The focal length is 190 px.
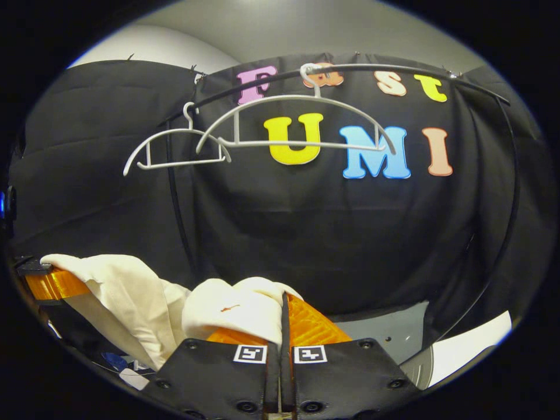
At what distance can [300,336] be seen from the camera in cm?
7.8

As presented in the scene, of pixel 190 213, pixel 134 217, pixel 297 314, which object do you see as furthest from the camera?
pixel 190 213

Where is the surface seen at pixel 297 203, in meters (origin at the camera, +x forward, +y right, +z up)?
(0.967, 0.090, 0.040)

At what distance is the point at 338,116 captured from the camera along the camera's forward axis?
0.817m

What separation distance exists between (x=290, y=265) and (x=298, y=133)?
2.732 feet

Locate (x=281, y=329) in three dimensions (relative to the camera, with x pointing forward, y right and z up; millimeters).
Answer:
(85, 1, -77)

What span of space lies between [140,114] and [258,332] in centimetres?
140.9

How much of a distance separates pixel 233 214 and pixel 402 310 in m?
1.410

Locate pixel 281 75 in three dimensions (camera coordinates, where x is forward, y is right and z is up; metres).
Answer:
(0.258, 0.003, 0.281)

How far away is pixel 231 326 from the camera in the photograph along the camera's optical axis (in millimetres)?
84

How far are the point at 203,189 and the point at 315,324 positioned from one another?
1.160m

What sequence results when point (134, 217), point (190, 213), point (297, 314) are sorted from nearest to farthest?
1. point (297, 314)
2. point (134, 217)
3. point (190, 213)

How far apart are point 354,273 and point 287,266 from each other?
0.403 m

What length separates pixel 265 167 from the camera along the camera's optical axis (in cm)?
97.3

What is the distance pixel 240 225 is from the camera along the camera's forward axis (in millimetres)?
1078

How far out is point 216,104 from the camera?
36.74 inches

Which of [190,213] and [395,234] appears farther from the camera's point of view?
[190,213]

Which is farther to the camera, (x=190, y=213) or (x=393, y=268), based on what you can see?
(x=190, y=213)

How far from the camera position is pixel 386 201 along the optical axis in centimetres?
83.3

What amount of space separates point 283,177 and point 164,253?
2.957 feet

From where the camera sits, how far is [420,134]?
0.694 meters

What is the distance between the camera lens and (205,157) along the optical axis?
1.012 meters

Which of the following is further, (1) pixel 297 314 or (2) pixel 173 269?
(2) pixel 173 269
